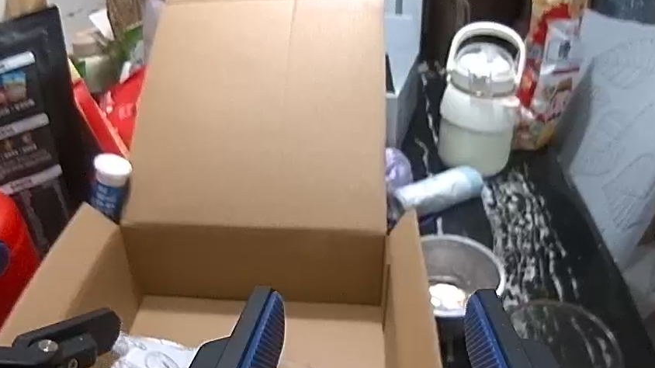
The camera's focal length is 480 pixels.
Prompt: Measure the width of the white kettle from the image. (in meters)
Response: Roughly 0.093 metres

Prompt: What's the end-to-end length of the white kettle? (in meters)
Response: Roughly 0.186 metres

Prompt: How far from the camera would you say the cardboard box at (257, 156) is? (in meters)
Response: Roughly 0.392 metres

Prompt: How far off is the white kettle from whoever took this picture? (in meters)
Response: Roughly 0.548 metres

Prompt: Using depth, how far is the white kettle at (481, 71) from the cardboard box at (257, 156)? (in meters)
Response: Roughly 0.293 metres

